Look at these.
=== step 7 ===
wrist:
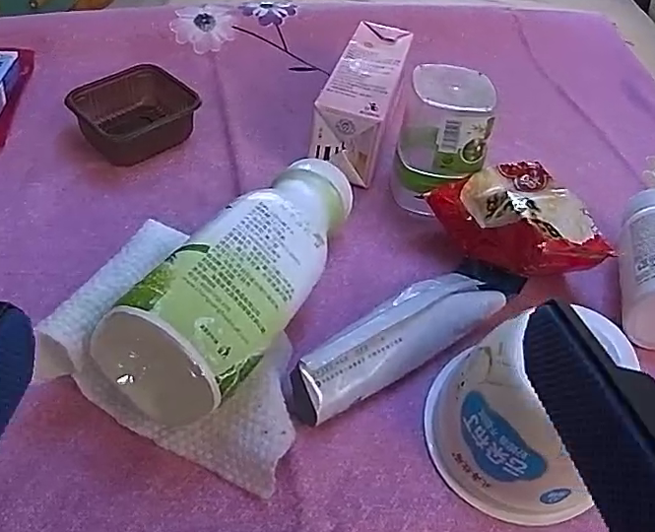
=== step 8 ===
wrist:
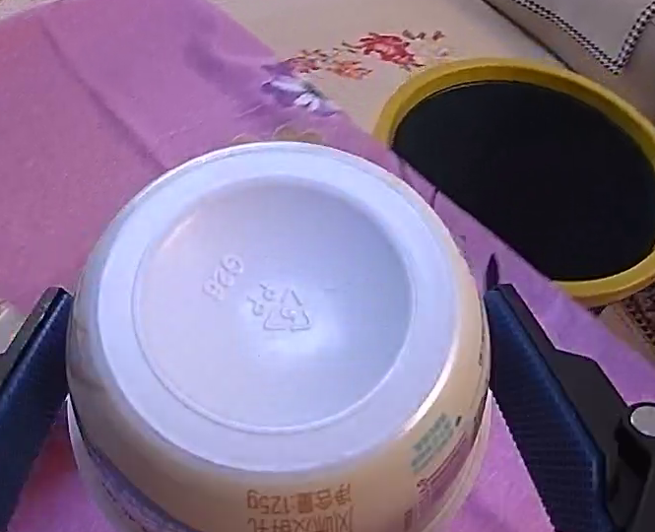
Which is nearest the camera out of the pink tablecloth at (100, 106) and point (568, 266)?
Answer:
the pink tablecloth at (100, 106)
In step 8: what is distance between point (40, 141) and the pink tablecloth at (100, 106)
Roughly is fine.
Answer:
4 cm
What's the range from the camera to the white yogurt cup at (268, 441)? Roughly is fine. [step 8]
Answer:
8 cm
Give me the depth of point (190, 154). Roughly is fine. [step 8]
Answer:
32 cm
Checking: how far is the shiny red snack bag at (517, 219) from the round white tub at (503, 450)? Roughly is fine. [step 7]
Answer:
11 cm
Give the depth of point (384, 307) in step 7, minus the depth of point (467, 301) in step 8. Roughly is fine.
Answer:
17 cm
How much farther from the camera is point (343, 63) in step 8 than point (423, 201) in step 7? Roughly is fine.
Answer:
97 cm
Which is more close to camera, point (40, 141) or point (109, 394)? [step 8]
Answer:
point (109, 394)
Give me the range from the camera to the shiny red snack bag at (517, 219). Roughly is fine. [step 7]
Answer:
27 cm
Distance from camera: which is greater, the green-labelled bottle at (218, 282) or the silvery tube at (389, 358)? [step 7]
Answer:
the silvery tube
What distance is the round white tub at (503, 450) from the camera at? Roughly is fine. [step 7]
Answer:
21 cm
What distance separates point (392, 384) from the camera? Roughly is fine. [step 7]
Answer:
26 cm
